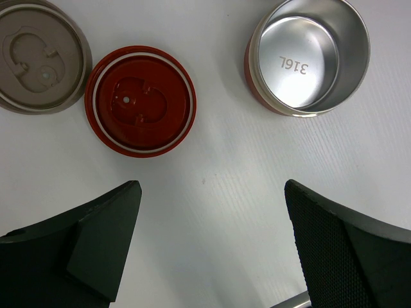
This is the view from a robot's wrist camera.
Query: After going 0.2m forward, am I still short of the grey lid at <38, 58>?
a) No
b) Yes
Result: a
Query: In this wrist-cam shot, is the grey lid at <38, 58> right of the fingers?
a) No
b) Yes
Result: a
